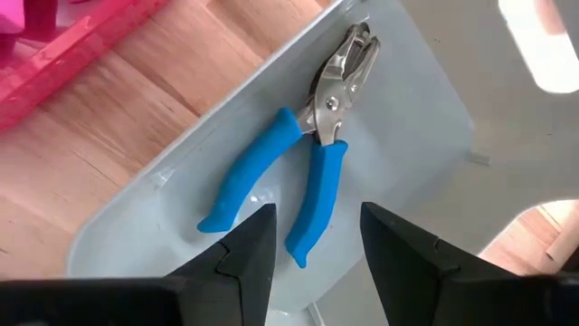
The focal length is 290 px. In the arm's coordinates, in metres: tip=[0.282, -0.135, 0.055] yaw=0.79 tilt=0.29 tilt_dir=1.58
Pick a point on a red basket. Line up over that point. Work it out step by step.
Red basket: at (61, 59)
Spot straight below the gripper: (290, 179)
Offset right in the image ≈ -0.096 m
Offset up in the image ≈ 0.057 m
Image right, in the arm's axes = (cos(yaw), sin(yaw)) = (cos(0.79), sin(0.79)) = (0.704, 0.710)
Image up, in the arm's axes = (-sin(yaw), cos(yaw)) = (-0.710, 0.704)
Move = offset right × image right + offset up × image up = -0.096 × (0.704, 0.710) + 0.057 × (-0.710, 0.704) = (-0.108, -0.028) m
New position = tip + move = (0.282, -0.135) + (-0.108, -0.028) = (0.174, -0.163) m
Length of the move = √((-0.108)² + (-0.028)²) = 0.112 m
Lined up before the move (within 0.02 m)? 0.112 ≥ 0.02, so no
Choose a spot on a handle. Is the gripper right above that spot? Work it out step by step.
Handle: at (312, 221)
Spot straight below the gripper: (290, 179)
Offset right in the image ≈ 0.010 m
Offset up in the image ≈ -0.021 m
Image right, in the arm's axes = (cos(yaw), sin(yaw)) = (cos(0.79), sin(0.79)) = (0.704, 0.710)
Image up, in the arm's axes = (-sin(yaw), cos(yaw)) = (-0.710, 0.704)
Move = offset right × image right + offset up × image up = 0.010 × (0.704, 0.710) + (-0.021) × (-0.710, 0.704) = (0.022, -0.008) m
New position = tip + move = (0.282, -0.135) + (0.022, -0.008) = (0.304, -0.143) m
Length of the move = √(0.022² + (-0.008)²) = 0.023 m
Lined up (within 0.02 m)? 0.023 ≥ 0.02, so no
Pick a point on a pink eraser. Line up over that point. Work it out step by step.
Pink eraser: at (9, 30)
Spot straight below the gripper: (290, 179)
Offset right in the image ≈ -0.120 m
Offset up in the image ≈ 0.070 m
Image right, in the arm's axes = (cos(yaw), sin(yaw)) = (cos(0.79), sin(0.79)) = (0.704, 0.710)
Image up, in the arm's axes = (-sin(yaw), cos(yaw)) = (-0.710, 0.704)
Move = offset right × image right + offset up × image up = -0.120 × (0.704, 0.710) + 0.070 × (-0.710, 0.704) = (-0.134, -0.036) m
New position = tip + move = (0.282, -0.135) + (-0.134, -0.036) = (0.148, -0.171) m
Length of the move = √((-0.134)² + (-0.036)²) = 0.139 m
Lined up before the move (within 0.02 m)? 0.139 ≥ 0.02, so no
